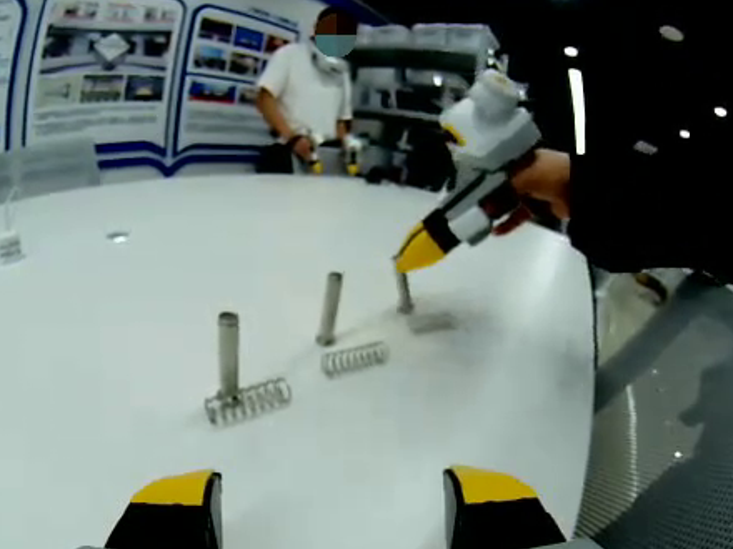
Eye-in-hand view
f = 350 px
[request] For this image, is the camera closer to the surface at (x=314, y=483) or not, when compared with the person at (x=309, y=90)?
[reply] yes
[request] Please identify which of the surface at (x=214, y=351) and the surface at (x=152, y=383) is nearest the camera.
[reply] the surface at (x=152, y=383)
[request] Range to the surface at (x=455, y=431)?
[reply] 211 mm
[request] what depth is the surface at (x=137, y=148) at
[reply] 1781 mm
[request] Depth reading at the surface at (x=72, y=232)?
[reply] 411 mm
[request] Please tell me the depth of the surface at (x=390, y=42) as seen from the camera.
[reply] 2279 mm
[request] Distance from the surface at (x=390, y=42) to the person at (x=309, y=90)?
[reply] 1285 mm
